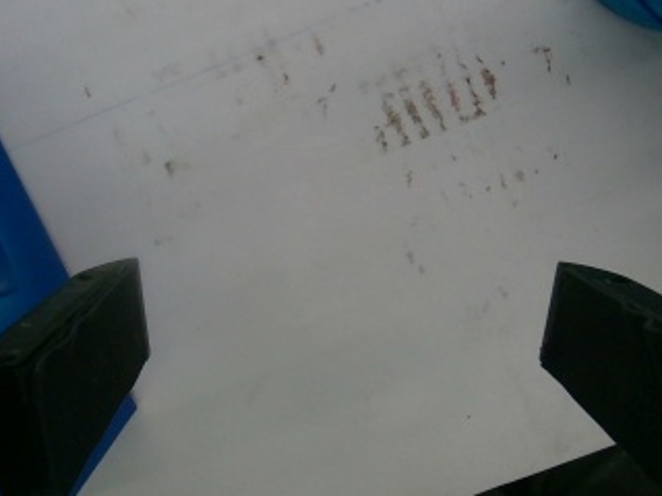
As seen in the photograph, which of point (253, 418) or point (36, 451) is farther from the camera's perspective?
point (253, 418)

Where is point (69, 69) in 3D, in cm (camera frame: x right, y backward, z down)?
(-13.9, -22.8, -9.5)

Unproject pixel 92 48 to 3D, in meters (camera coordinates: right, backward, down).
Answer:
(-0.127, -0.228, -0.106)

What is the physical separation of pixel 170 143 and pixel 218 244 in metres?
0.061

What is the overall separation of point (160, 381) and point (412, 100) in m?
0.216

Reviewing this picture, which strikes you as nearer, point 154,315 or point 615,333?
point 615,333

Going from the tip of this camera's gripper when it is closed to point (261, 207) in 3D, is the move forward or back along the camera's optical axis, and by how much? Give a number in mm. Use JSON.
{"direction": "forward", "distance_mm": 136}

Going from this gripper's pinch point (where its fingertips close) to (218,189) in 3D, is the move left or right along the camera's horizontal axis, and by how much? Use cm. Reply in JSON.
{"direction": "left", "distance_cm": 6.4}

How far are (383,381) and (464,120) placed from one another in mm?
157

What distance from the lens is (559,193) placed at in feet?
0.869

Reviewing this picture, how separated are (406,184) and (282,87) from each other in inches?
3.41

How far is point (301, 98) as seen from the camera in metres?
0.243

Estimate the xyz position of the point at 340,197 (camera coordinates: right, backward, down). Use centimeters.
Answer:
(0.5, -25.3, -2.8)

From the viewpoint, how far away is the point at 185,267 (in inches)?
9.86

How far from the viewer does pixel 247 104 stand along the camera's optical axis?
240mm

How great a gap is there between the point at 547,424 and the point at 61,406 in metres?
0.296

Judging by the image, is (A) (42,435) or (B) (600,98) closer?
(A) (42,435)

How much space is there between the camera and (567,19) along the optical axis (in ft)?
0.822

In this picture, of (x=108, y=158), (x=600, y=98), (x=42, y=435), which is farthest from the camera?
(x=600, y=98)

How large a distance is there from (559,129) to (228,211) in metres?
0.190

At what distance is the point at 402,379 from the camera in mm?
274

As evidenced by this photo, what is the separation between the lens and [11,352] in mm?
58

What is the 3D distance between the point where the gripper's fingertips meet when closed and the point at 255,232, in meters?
0.145

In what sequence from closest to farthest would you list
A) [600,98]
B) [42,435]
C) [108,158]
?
[42,435] < [108,158] < [600,98]

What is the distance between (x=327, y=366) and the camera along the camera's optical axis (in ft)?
0.878

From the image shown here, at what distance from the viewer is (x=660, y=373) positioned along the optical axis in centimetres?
6.9

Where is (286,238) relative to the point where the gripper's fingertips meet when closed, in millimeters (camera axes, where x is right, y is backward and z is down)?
(-27, -140, -13)
